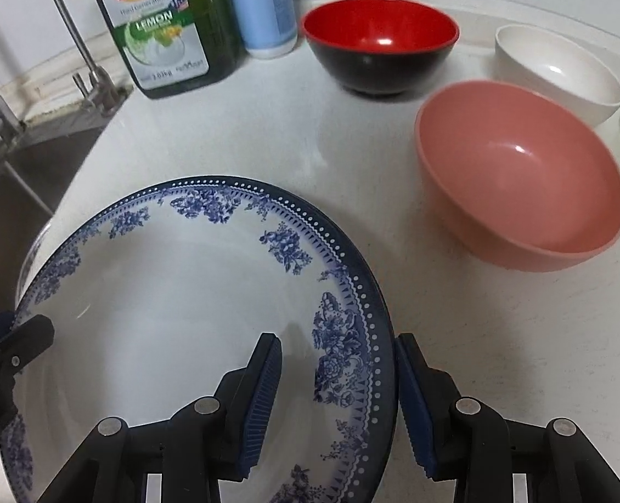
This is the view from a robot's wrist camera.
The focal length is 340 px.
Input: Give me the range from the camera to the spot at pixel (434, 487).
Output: Approx. 0.123 meters.
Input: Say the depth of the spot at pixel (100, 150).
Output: Approx. 0.280 meters.
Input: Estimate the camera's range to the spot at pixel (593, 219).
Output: Approx. 0.140 meters.
